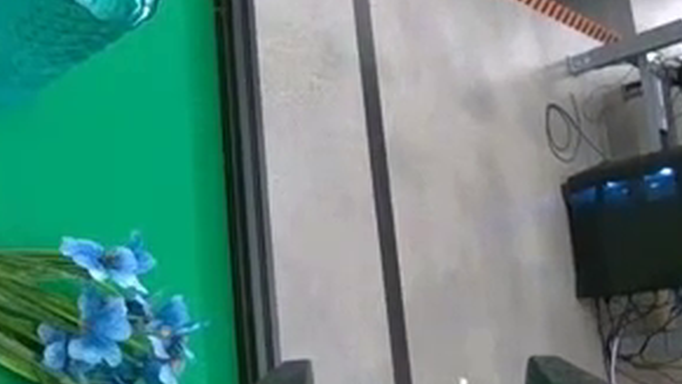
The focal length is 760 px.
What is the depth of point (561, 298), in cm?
268.9
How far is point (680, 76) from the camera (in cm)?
312.2
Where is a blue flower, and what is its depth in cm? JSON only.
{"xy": [101, 307], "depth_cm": 35.7}
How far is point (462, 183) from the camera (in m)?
2.324
